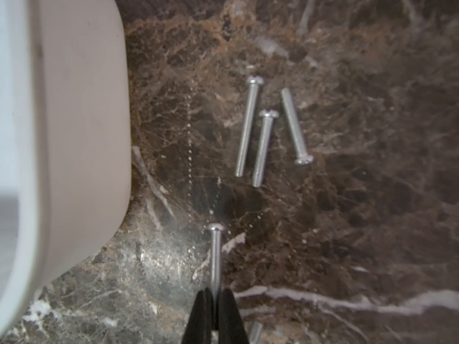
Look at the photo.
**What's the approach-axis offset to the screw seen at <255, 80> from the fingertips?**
Roughly 4.0cm ahead of the tips.

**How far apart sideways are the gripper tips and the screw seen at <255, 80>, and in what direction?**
Just about 1.9cm right.

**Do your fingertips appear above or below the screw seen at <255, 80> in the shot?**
The fingertips appear below the screw seen at <255, 80> in the shot.

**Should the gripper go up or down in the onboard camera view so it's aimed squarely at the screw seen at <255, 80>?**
Should be up.

